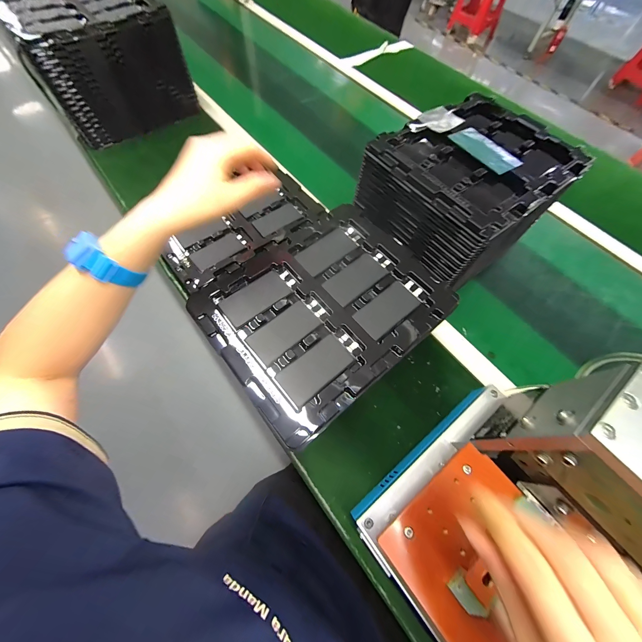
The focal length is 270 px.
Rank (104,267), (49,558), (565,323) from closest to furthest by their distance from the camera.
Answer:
(49,558) → (104,267) → (565,323)

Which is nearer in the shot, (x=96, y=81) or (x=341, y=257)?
(x=341, y=257)

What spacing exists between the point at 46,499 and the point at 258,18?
1.593m

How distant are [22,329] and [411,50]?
4.410 feet

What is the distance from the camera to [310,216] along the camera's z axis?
0.488 metres

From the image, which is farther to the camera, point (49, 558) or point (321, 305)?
point (321, 305)

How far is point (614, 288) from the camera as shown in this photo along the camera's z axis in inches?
21.22

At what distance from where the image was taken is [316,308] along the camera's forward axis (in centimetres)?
33.8

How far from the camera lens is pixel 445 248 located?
1.215 feet

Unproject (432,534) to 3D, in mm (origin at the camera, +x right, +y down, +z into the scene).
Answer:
(106, 203, 256)

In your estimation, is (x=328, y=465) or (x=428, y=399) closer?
(x=328, y=465)

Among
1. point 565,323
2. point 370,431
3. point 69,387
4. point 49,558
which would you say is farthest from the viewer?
point 565,323

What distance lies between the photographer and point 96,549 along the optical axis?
0.564 ft

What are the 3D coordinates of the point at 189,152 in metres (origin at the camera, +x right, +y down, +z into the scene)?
(-0.134, -0.171, 0.274)

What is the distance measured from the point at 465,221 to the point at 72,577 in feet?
1.479

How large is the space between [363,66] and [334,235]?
921 millimetres

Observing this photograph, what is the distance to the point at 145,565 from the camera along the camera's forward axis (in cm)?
18.3

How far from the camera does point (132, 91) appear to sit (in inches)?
23.15

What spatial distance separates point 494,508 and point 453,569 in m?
0.131

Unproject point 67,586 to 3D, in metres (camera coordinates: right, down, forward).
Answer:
(-0.144, 0.151, 0.153)

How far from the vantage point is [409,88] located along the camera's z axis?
1.026 metres

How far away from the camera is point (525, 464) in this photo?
0.850ft

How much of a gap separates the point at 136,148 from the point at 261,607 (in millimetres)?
867
